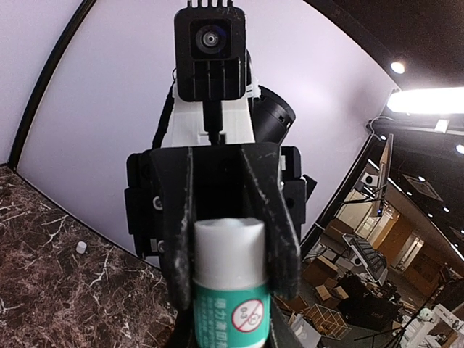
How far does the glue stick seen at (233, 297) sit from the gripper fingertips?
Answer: approx. 0.04 metres
